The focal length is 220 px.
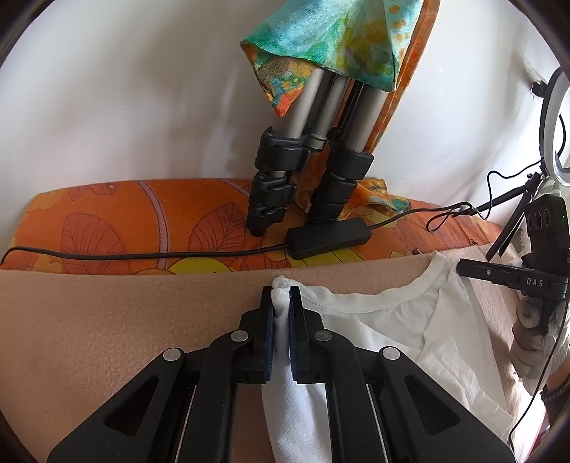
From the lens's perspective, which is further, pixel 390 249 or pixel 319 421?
pixel 390 249

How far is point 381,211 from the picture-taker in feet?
0.735

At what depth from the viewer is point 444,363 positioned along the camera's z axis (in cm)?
11.5

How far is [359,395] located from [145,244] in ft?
0.506

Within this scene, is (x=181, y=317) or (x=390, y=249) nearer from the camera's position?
(x=181, y=317)

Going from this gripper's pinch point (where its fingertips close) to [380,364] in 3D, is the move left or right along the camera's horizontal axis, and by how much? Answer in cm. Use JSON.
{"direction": "right", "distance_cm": 3.5}

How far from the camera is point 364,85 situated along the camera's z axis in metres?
0.095

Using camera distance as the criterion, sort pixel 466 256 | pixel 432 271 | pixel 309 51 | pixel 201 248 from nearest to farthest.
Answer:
pixel 309 51
pixel 201 248
pixel 432 271
pixel 466 256

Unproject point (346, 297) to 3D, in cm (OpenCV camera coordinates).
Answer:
(4.4, 4.2, 14.2)

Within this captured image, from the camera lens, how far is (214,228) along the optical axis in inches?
6.26

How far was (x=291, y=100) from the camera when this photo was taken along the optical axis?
0.089 meters

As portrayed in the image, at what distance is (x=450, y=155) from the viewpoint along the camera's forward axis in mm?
223

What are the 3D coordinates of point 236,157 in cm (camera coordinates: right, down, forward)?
(-4.1, -7.2, 18.7)

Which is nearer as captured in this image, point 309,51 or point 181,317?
point 309,51

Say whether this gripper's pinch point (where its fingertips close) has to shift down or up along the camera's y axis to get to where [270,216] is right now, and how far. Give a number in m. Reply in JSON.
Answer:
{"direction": "up", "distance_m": 0.048}

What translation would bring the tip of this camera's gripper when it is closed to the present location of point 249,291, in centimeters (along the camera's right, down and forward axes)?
(-1.9, 0.0, 0.2)

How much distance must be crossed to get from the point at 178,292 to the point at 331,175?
0.409 feet

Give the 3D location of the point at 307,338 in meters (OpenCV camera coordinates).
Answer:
(0.010, 0.039, 0.076)

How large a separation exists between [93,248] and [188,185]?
10.2cm

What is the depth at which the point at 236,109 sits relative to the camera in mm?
151

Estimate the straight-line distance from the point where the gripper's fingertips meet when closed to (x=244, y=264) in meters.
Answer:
0.033

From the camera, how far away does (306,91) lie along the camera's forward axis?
9.0 cm

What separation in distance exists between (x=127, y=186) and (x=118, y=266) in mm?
89

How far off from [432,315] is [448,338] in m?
0.028

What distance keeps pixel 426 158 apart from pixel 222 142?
24.3 cm

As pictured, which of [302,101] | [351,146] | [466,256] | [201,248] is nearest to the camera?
[302,101]

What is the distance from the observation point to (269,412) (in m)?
0.082
